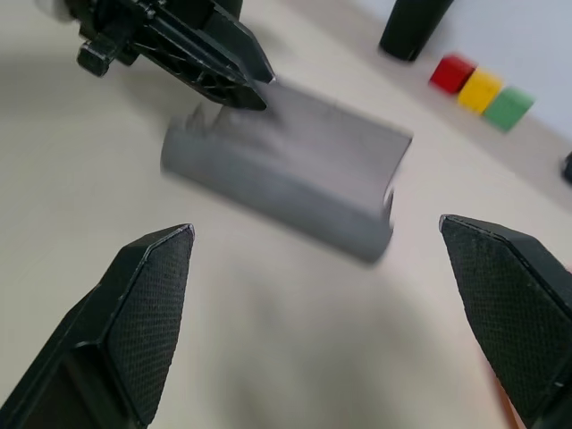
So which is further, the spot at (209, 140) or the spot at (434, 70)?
The spot at (434, 70).
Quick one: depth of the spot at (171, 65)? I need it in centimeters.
20.5 centimeters.
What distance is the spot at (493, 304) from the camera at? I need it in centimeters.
7.7 centimeters.
